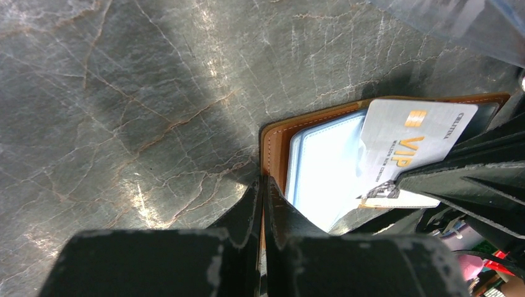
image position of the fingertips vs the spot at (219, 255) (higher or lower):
Higher
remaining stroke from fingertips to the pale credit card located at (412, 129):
2.3 cm
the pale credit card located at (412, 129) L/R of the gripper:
Right
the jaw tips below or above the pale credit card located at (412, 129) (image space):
Below
